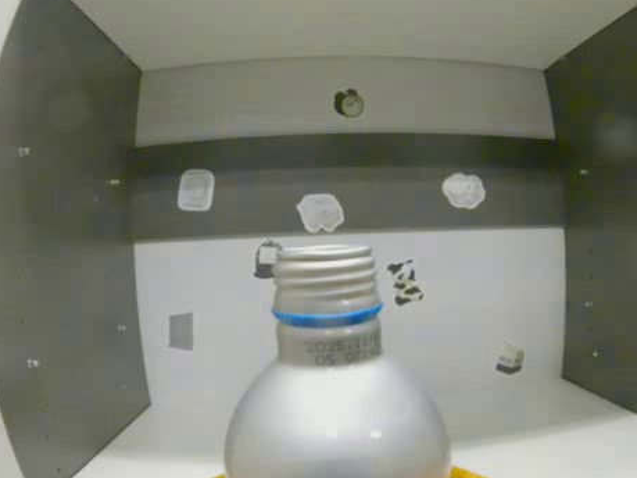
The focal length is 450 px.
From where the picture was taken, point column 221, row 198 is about 45.6 cm away.
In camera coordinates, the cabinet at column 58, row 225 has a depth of 29.7 cm.
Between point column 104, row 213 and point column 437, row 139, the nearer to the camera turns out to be point column 104, row 213.
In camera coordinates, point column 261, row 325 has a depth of 45.2 cm.
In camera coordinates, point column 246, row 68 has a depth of 46.5 cm.
